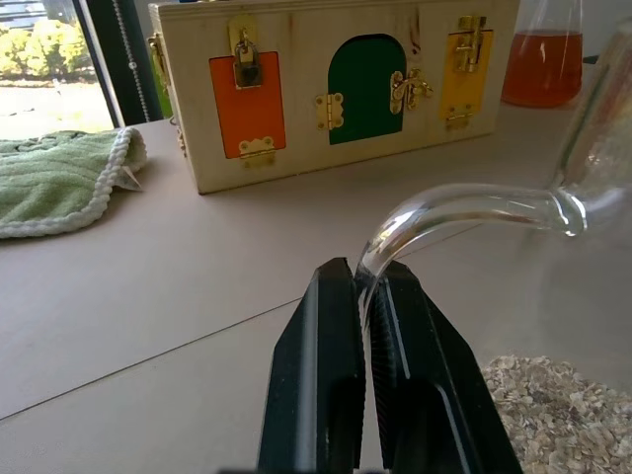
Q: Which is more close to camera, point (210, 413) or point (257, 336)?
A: Point (210, 413).
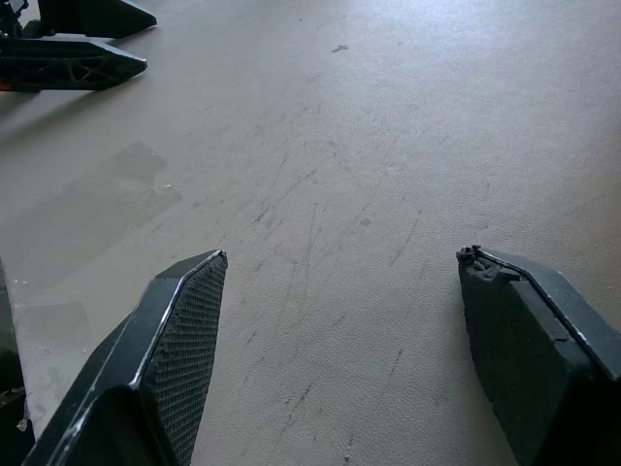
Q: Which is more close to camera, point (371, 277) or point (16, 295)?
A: Point (371, 277).
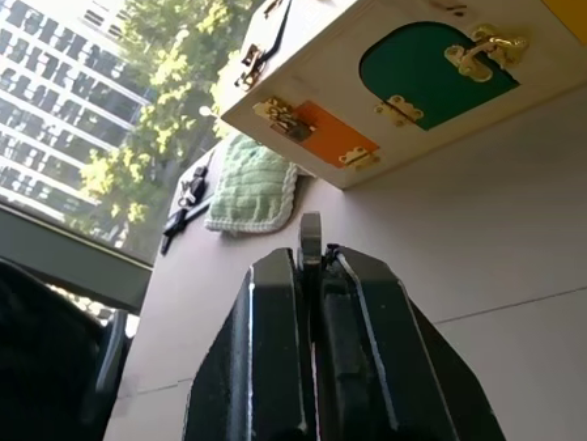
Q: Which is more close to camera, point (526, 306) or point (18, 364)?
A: Point (526, 306).
